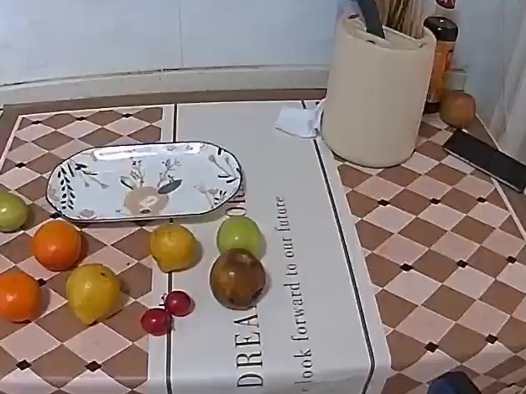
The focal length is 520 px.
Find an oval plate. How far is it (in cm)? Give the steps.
Position in the image: (154, 181)
Endpoints: (47, 188), (242, 176)
Size in pixels = sqrt((242 - 47)^2 + (188 - 176)^2) = 195 px
Real size ≈ 28.2 cm
Depth = focal length * real size / size in pixels = 520 * 28.2 / 195 = 75.2 cm
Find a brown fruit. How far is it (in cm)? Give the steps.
Position in the image: (238, 276)
Endpoints: (216, 299), (257, 259)
Size in pixels = sqrt((257 - 216)^2 + (299 - 259)^2) = 57 px
Real size ≈ 6.4 cm
Depth = focal length * real size / size in pixels = 520 * 6.4 / 57 = 58.4 cm
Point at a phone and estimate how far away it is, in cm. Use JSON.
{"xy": [462, 143], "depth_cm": 80.4}
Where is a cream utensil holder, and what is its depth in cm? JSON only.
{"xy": [378, 82], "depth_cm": 67.3}
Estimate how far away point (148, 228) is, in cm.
69.6
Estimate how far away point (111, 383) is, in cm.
54.2
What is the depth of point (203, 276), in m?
0.639
